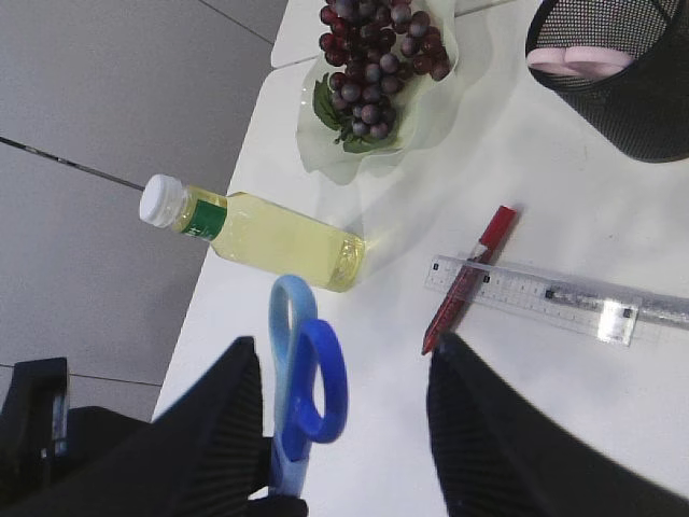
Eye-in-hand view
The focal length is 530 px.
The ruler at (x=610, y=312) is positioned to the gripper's right.
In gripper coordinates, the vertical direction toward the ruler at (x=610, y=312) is down.
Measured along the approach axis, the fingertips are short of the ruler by 16.9 centimeters.
